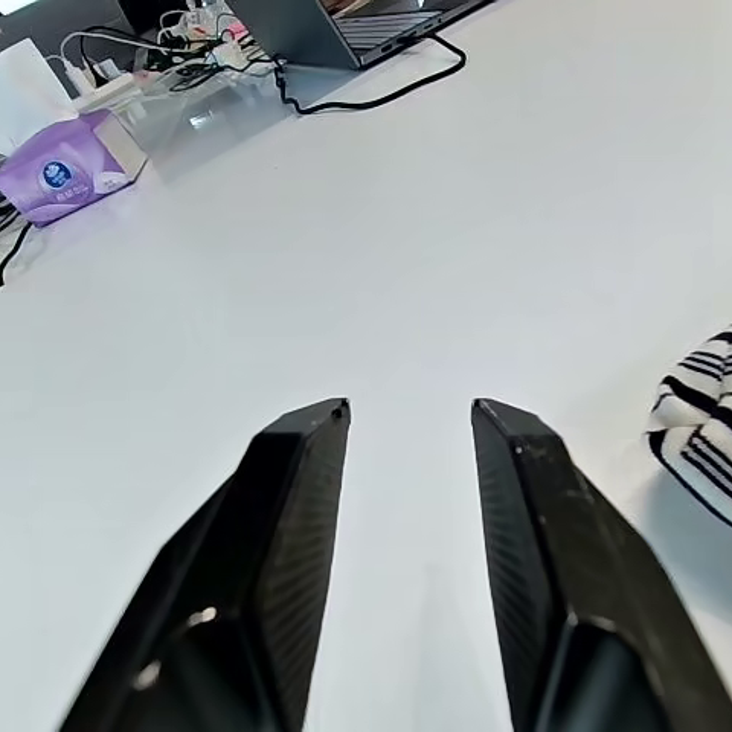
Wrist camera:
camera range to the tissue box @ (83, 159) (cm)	46.4
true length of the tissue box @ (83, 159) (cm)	14.1
